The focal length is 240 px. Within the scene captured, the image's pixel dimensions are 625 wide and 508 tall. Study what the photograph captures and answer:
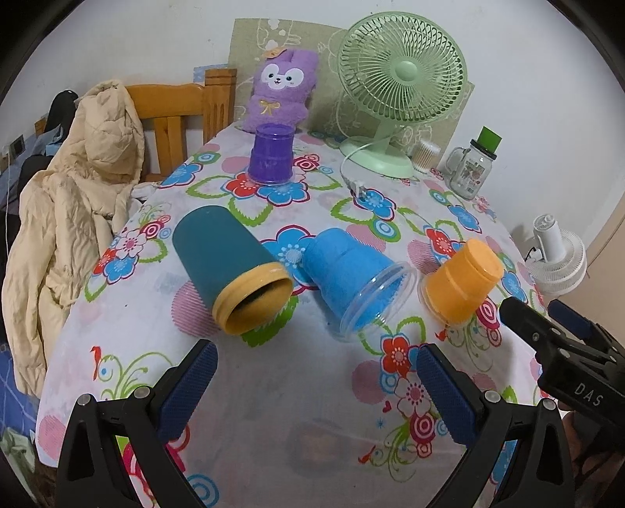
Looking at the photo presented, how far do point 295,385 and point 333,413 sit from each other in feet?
0.119

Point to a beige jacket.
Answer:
(74,203)

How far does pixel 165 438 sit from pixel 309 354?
0.454ft

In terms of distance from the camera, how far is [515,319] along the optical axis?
10.8 cm

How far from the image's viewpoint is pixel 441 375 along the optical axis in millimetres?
81

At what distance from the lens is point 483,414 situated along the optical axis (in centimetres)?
5.5

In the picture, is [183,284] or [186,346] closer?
[186,346]

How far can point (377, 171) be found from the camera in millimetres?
427

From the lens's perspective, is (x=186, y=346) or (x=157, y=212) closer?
(x=186, y=346)

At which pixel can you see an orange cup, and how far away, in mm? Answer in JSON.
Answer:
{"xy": [463, 283], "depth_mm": 196}

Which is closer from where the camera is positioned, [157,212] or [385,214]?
[157,212]

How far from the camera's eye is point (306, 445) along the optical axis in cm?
13.8

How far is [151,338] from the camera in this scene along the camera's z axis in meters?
0.159

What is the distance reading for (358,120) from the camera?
0.494 metres

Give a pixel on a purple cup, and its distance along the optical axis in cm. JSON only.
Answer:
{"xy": [271, 154], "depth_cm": 28.7}

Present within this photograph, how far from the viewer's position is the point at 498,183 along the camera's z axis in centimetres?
55.6

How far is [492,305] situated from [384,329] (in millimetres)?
190

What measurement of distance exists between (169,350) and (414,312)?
0.231 m

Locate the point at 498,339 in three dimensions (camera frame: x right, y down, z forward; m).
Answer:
(0.233, 0.085, 0.230)

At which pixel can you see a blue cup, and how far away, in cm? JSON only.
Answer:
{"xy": [353, 275], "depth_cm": 16.5}

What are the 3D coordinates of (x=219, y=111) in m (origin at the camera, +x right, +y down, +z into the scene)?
(-0.224, -0.378, 0.439)
